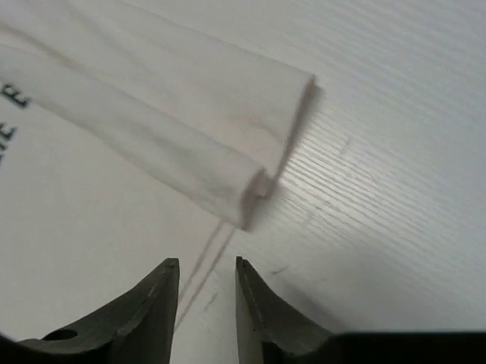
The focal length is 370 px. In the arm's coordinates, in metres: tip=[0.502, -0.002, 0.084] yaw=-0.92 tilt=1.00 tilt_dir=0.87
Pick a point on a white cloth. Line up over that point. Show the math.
White cloth: at (199, 111)
Spot straight below the gripper: (248, 264)
Error right in the image: about -0.029 m
Error up in the image: about 0.090 m
Image right, in the arm's axes = (cos(yaw), sin(yaw)) = (cos(-0.92), sin(-0.92)) = (0.606, -0.796)
Image up, in the arm's axes = (-sin(yaw), cos(yaw)) = (0.796, 0.606)
Move = error right * image right + error up * image up = -0.029 * (0.606, -0.796) + 0.090 * (0.796, 0.606) = (0.054, 0.078) m
New position = tip + move = (0.502, -0.002) + (0.054, 0.078) = (0.556, 0.076) m
Distance to move = sqrt(0.054^2 + 0.078^2) = 0.095 m
Already lined up (within 0.02 m)? 0.095 >= 0.02, so no
